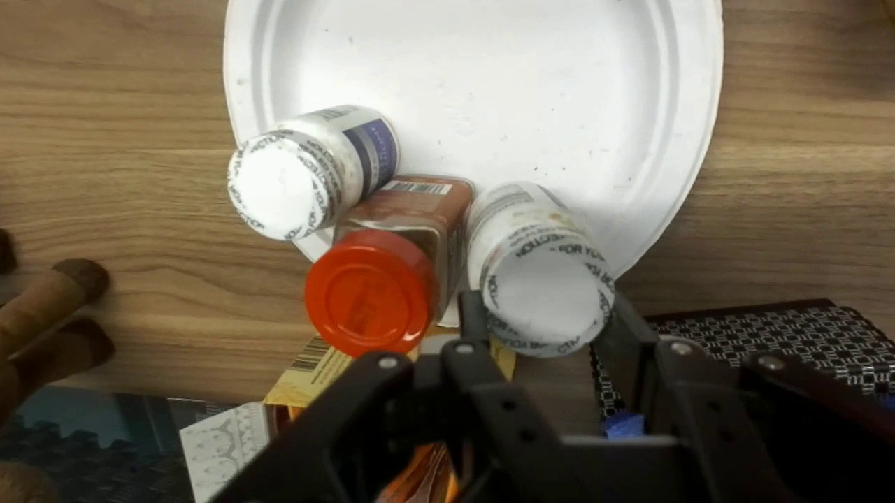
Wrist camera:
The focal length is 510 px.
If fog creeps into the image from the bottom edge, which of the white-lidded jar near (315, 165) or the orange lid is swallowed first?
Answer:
the orange lid
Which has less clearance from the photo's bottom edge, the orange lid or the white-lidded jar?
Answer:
the orange lid
